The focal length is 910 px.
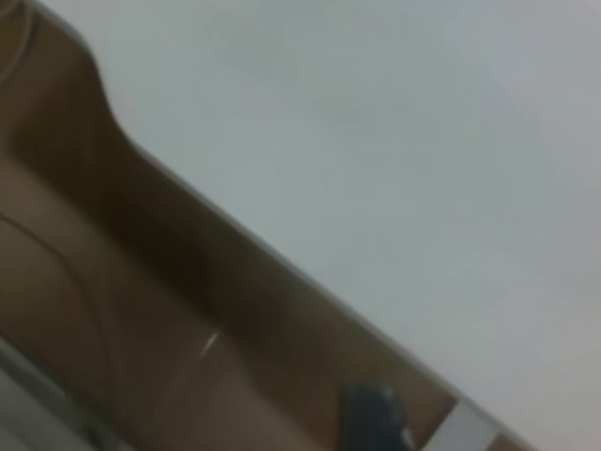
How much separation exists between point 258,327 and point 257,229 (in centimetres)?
106.4

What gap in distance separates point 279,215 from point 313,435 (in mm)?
1062

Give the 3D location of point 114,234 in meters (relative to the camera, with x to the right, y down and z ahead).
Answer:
(-0.305, 0.015, 1.485)

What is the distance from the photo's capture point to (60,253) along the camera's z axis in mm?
1480

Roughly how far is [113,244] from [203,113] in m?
1.112

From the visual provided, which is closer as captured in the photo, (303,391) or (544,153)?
(544,153)

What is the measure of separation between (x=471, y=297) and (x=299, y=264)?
7.2 centimetres

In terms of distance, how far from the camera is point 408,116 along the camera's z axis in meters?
0.402

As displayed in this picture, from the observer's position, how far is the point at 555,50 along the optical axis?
0.407 m

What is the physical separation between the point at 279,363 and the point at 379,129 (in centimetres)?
106.1

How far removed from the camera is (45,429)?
28.05 inches

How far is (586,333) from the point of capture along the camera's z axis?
0.379 metres

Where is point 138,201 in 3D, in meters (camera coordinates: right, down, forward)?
(-0.268, -0.040, 1.498)

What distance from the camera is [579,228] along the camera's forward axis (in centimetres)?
38.9

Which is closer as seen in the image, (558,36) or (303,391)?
(558,36)

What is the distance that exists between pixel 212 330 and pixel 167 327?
2.84 inches

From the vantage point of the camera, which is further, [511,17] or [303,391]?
[303,391]

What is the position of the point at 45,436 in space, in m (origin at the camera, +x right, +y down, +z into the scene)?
(-0.198, 0.165, 0.708)

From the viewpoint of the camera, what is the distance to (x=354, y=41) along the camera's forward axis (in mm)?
411

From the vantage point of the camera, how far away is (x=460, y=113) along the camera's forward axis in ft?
1.318

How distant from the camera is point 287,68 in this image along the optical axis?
40.8cm
